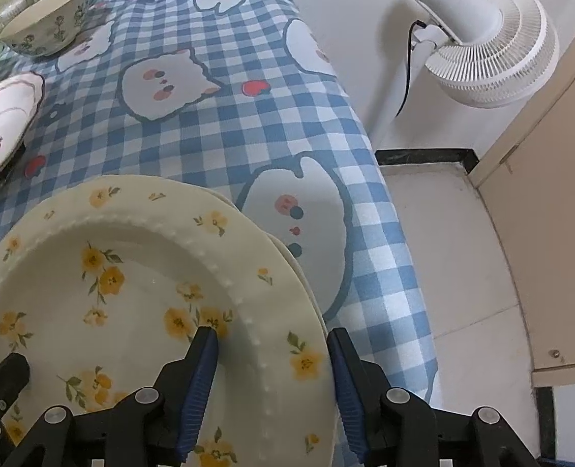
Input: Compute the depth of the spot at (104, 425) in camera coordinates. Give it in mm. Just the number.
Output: 62
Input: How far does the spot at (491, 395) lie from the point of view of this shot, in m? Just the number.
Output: 0.810
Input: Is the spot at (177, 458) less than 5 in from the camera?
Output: Yep.
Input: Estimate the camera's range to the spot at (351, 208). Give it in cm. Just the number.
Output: 19.2
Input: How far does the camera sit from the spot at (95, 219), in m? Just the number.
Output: 0.129
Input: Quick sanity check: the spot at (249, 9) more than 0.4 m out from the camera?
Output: Nope.
